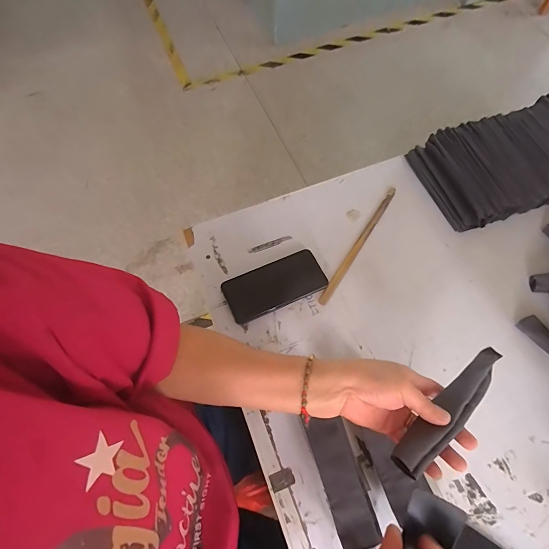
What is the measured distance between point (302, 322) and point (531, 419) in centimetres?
35.2

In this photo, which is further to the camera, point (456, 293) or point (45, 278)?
point (456, 293)

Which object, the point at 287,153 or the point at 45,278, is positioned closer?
the point at 45,278

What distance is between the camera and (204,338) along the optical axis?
0.390 m

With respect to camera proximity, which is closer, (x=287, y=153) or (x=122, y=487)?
(x=122, y=487)

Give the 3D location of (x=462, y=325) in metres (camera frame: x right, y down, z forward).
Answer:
(0.298, 0.082, 0.535)

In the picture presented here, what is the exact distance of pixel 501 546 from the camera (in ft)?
1.360

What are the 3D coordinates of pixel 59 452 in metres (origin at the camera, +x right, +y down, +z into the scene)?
(-0.136, 0.113, 0.211)

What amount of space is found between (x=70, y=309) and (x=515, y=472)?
1.874ft

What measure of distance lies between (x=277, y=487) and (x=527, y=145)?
68.0cm

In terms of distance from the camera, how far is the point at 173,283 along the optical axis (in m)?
1.429

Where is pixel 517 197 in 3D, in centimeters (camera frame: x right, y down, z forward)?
(40.4, -12.7, 56.8)

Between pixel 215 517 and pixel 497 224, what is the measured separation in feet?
2.067

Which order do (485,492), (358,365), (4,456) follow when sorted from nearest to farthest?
(4,456) < (358,365) < (485,492)

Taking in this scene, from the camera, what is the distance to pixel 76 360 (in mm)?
249

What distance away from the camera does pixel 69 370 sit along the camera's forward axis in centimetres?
24.3

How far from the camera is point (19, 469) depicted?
0.194m

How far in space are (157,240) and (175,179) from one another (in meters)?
0.401

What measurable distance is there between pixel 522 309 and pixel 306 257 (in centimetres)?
35.5

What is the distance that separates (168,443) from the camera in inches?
11.69

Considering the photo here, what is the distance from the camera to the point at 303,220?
61.9 cm

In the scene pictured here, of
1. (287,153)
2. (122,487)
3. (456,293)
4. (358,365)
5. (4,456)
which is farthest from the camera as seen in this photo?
(287,153)

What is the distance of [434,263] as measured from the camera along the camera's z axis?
23.03 inches
